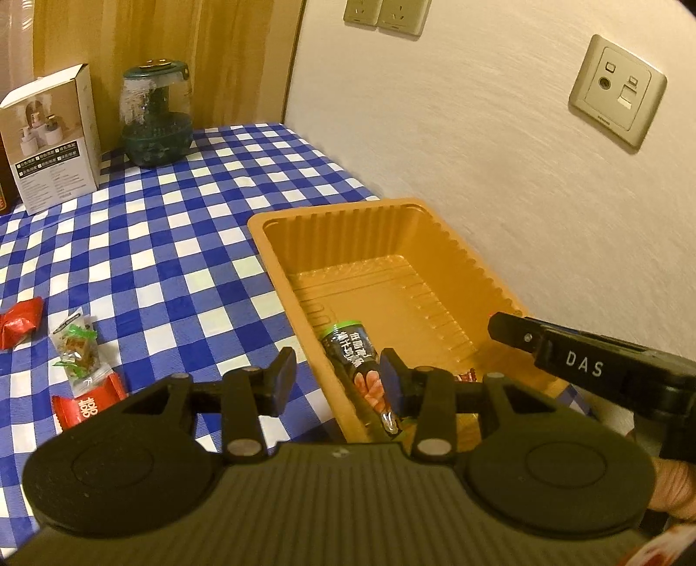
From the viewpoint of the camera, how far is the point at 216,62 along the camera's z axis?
47.5 cm

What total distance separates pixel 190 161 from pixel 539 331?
522 mm

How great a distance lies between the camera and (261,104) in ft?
1.95

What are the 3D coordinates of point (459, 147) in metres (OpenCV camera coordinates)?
(0.146, -0.153, 0.351)

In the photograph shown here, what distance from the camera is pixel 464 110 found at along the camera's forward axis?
0.33 metres

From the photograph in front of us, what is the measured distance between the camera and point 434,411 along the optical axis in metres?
0.07

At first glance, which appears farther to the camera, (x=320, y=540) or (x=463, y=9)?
(x=463, y=9)

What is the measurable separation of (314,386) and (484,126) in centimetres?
32.4

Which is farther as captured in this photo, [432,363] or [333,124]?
[333,124]

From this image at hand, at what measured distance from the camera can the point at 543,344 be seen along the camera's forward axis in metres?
0.13

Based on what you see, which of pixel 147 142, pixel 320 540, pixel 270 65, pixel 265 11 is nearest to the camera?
pixel 320 540

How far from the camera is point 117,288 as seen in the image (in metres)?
0.28

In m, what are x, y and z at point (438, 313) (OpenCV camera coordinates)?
(0.108, 0.042, 0.339)

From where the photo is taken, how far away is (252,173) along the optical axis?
473 mm

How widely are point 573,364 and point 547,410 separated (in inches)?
2.42

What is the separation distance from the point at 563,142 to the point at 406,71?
23.2 cm

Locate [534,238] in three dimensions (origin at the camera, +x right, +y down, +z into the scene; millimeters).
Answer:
(214, -40, 307)

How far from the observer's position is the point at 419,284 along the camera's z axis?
0.37m

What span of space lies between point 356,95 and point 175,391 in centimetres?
50.2

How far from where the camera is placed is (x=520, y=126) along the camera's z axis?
279 mm

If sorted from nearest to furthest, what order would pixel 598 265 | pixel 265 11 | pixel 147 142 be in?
1. pixel 598 265
2. pixel 147 142
3. pixel 265 11

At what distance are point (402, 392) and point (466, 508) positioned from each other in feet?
0.18

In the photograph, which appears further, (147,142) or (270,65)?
(270,65)
